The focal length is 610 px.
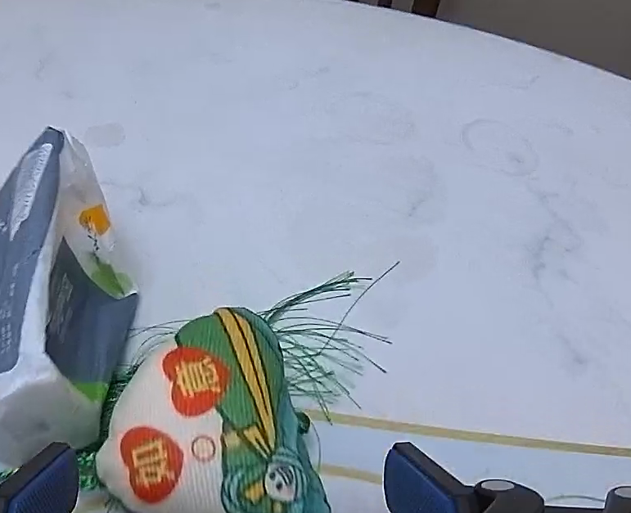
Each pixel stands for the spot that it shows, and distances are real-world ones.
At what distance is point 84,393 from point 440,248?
0.170 meters

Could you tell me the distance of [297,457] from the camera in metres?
0.173

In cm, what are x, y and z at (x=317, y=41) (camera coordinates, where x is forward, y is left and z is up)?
(36.8, -0.4, 13.4)

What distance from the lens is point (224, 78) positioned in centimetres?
33.4

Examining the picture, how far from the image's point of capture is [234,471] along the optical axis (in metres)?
0.161

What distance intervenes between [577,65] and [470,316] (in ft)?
0.841

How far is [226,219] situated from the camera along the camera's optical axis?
0.881ft

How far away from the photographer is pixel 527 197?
306 millimetres

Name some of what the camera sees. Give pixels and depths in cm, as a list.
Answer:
- tissue pack [26,302]: 15.9 cm
- white-and-green stuffed sachet [223,441]: 16.4 cm

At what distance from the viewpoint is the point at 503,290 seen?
0.265 meters

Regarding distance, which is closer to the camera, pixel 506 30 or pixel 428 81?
pixel 428 81

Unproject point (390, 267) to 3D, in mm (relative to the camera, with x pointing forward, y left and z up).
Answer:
(264, -33, -5)

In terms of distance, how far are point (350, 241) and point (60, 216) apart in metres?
0.130

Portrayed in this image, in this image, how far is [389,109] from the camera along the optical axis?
1.095ft

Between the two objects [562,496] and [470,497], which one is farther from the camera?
[562,496]

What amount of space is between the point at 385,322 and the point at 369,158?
3.79 inches

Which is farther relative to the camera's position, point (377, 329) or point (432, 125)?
point (432, 125)

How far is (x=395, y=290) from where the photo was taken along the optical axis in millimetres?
257
